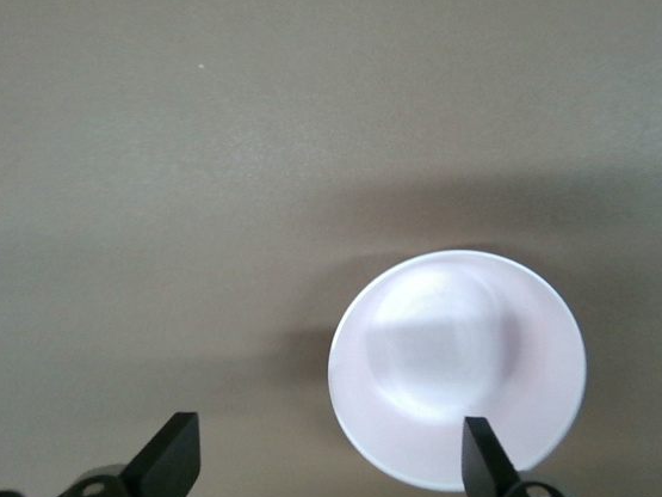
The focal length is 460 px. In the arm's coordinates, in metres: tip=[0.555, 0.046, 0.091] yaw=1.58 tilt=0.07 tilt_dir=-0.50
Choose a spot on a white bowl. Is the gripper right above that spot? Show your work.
White bowl: pixel (456, 335)
Going straight down, the gripper lands at: (347, 355)
Offset right in the picture: about 0.062 m
Offset up in the picture: about 0.009 m
Picture right, in the arm's axes = (cos(yaw), sin(yaw)) = (cos(1.58), sin(1.58)) = (-0.009, 1.000)
Picture up, in the arm's axes = (-sin(yaw), cos(yaw)) = (-1.000, -0.009)
Move = offset right * picture right + offset up * picture up = 0.062 * (-0.009, 1.000) + 0.009 * (-1.000, -0.009) = (-0.010, 0.062) m
Target = tip + move = (0.555, 0.046) + (-0.010, 0.062) = (0.545, 0.108) m
Distance to move = sqrt((-0.010)^2 + 0.062^2) = 0.063 m
Lined up (within 0.02 m)? 0.063 >= 0.02, so no
